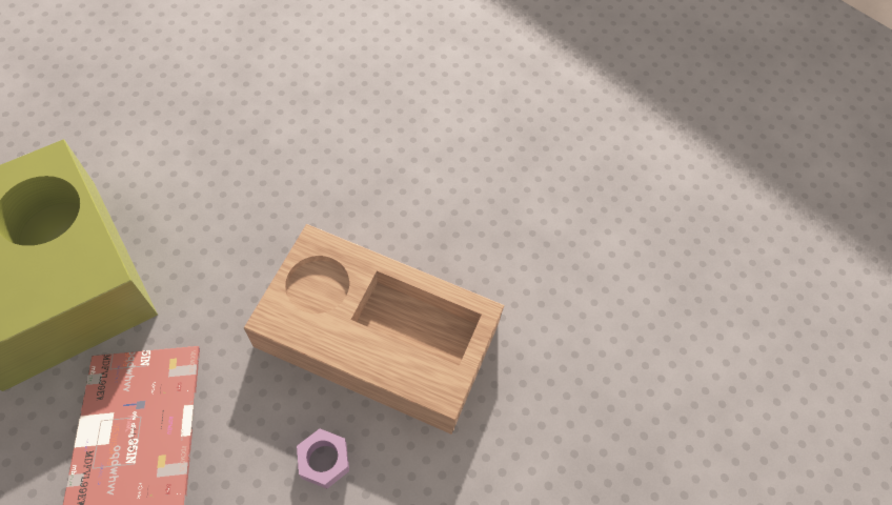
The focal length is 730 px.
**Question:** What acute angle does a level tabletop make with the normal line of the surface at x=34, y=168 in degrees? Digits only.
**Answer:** 90

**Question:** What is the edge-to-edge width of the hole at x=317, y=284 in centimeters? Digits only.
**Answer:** 3.6

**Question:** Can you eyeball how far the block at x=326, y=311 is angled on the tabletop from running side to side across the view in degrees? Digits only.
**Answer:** 23

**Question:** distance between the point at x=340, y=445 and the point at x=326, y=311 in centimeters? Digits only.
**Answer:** 7.3

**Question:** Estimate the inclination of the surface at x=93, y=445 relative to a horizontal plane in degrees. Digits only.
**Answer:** 11

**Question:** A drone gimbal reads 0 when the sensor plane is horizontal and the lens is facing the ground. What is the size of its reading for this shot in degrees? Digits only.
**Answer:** 28

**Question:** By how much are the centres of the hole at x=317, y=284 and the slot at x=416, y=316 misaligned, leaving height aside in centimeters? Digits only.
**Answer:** 6.0

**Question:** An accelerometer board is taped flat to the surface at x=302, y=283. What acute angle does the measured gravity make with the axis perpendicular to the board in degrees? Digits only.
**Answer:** 0

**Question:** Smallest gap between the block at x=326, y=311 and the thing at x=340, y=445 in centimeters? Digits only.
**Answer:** 2.9

